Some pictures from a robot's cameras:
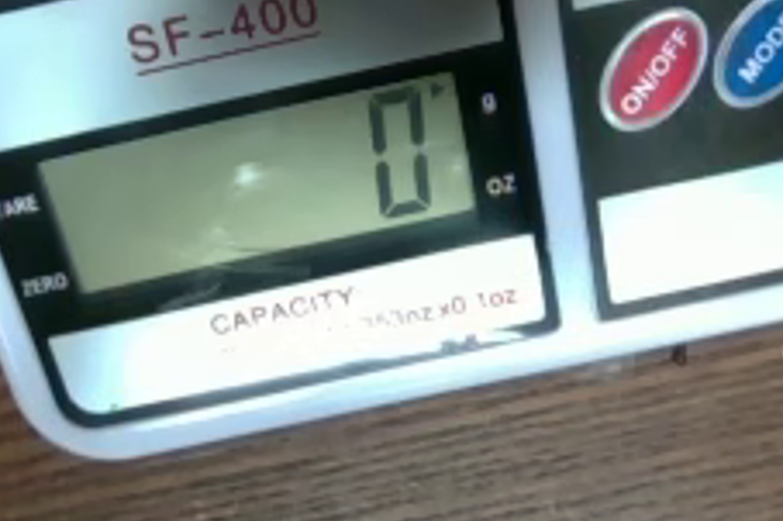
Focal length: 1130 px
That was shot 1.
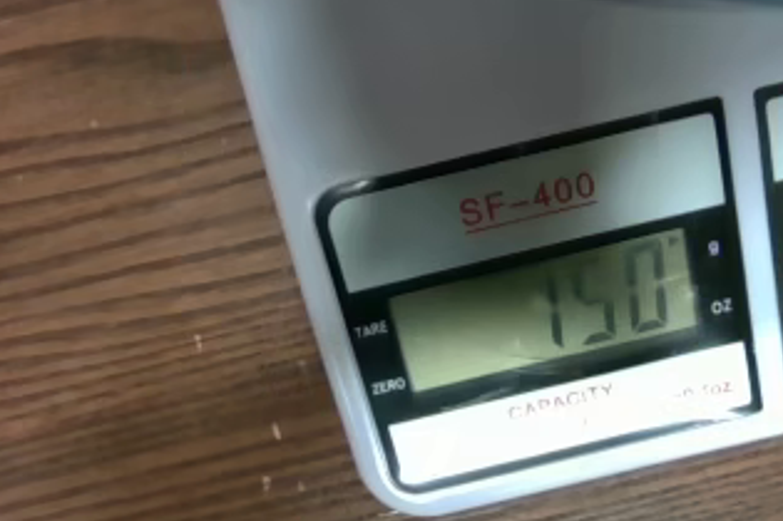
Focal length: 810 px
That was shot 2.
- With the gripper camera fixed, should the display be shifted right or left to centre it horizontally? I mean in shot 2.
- Left.
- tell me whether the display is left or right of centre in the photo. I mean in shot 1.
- Left.
